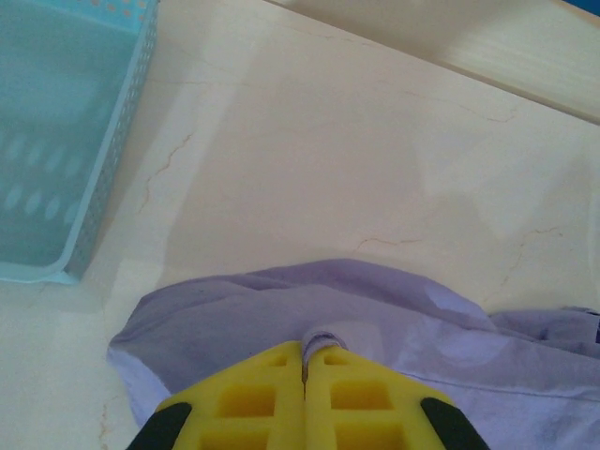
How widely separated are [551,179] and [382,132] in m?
0.276

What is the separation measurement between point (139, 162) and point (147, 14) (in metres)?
0.125

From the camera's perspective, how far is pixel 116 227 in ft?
1.032

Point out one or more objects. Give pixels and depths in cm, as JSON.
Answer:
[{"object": "light blue plastic basket", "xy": [56, 141], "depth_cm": 31.8}]

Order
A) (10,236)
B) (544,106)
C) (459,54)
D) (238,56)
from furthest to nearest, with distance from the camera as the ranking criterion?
(544,106) > (459,54) > (238,56) > (10,236)

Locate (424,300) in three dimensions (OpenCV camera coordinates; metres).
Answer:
(0.121, 0.074, 0.359)

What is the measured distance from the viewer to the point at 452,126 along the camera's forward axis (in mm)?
493

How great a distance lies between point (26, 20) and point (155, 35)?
0.116 metres

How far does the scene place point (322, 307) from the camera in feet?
0.986

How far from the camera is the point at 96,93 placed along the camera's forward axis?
0.344 m

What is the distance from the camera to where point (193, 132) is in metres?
0.368

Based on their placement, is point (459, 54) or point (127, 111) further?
point (459, 54)

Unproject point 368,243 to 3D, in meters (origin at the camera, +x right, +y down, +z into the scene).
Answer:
(0.072, 0.020, 0.390)

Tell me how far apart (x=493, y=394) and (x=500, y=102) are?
41.4 centimetres

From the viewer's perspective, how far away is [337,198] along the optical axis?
39.6cm

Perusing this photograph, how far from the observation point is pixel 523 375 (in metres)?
0.347

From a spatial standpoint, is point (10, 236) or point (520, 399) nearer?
point (10, 236)

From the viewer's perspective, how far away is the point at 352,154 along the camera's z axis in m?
0.422
